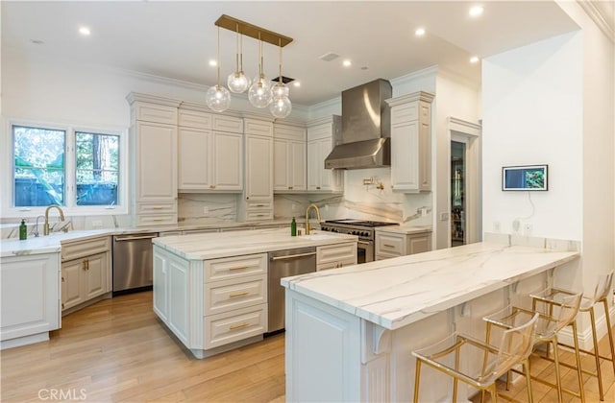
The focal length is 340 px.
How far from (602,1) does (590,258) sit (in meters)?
2.02

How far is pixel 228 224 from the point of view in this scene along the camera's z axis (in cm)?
509

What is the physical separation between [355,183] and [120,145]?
356 centimetres

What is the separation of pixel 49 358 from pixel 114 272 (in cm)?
161

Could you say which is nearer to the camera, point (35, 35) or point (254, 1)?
point (254, 1)

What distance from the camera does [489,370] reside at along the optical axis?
4.59ft

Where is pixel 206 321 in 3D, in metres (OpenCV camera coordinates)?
(-0.77, 0.92, 2.56)

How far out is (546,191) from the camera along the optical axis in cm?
276

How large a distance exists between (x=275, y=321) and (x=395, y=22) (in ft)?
9.99

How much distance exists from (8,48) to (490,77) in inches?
204

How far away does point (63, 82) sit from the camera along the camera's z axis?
165 inches

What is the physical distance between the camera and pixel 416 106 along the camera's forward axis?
4305 mm

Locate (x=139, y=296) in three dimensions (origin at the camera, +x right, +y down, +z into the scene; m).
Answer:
(-2.08, 1.19, 4.18)

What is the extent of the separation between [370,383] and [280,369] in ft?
4.01

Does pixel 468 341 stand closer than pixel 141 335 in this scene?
Yes

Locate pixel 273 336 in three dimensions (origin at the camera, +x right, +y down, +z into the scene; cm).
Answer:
(-31, 122, 304)

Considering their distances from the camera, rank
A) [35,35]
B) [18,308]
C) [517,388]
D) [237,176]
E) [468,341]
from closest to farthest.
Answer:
[468,341] → [517,388] → [18,308] → [35,35] → [237,176]

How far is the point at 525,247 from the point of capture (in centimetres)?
282

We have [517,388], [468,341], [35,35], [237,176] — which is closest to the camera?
[468,341]

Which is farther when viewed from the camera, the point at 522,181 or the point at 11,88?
the point at 11,88

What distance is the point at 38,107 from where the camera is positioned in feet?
13.3

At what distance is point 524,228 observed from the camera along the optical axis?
2.88 m

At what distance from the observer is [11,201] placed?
3910 mm
